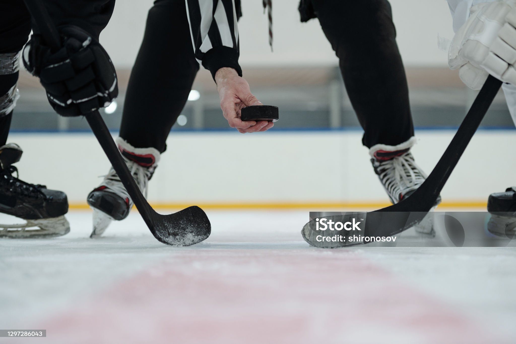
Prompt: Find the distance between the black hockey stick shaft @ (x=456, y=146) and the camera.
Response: 37.3in.

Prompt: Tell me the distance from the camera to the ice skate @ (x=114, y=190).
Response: 49.2in.

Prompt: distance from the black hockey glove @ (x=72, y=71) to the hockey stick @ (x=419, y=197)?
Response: 27.5in.

